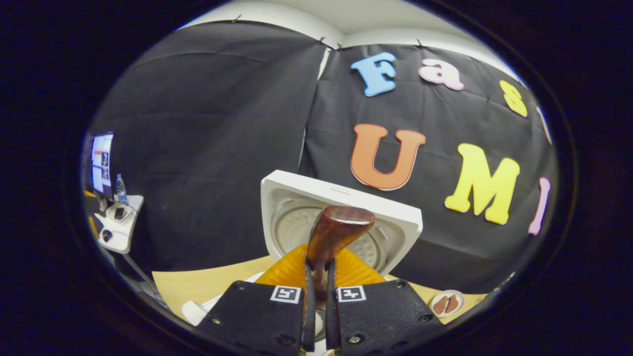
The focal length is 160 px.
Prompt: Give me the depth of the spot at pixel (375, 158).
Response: 65.4 centimeters

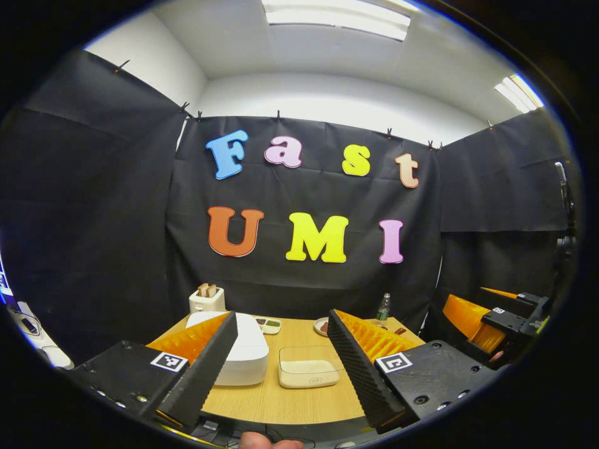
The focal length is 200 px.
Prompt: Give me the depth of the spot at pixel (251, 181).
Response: 109.0 centimeters

